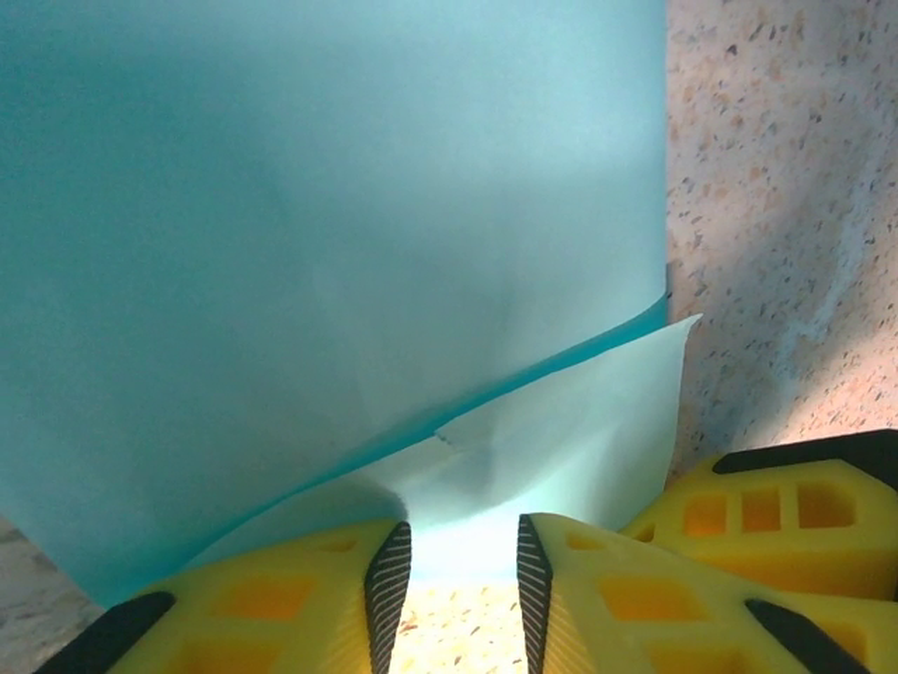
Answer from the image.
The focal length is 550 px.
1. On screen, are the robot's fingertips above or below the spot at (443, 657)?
above
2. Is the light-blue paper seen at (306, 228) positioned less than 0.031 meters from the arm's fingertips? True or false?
false
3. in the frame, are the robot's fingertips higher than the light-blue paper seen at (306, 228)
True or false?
false
